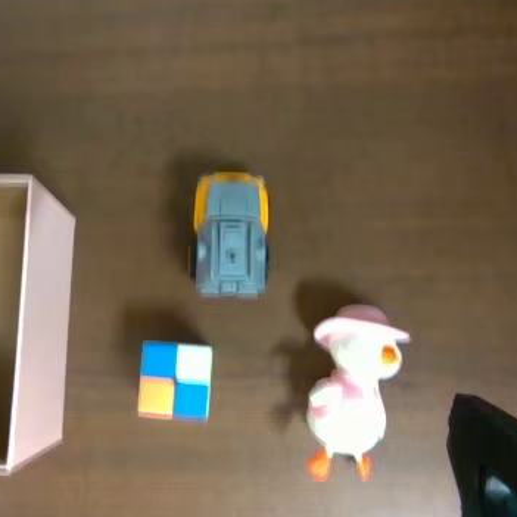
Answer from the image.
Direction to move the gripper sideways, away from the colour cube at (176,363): right.
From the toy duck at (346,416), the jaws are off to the left as seen in the photo.
